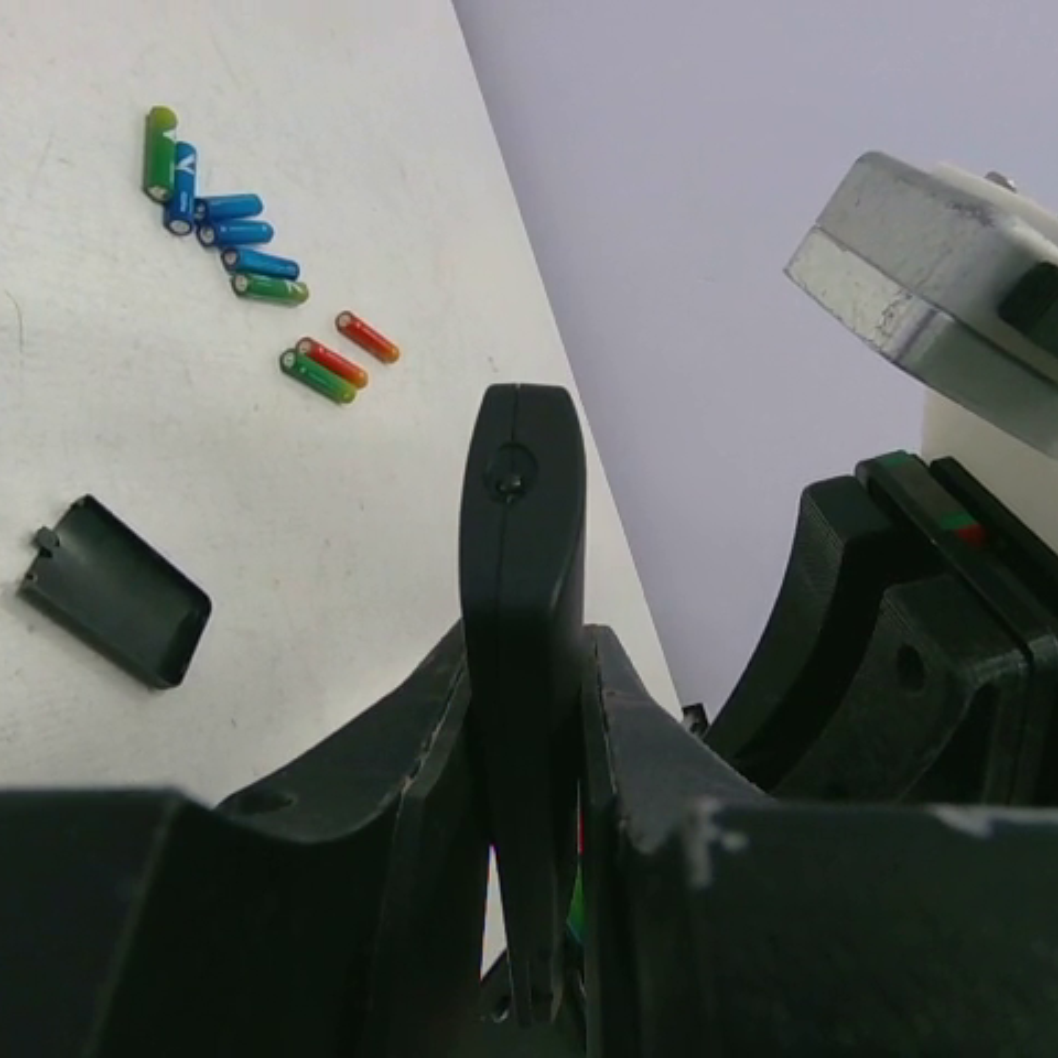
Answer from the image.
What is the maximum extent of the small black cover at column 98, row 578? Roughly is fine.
6 centimetres.
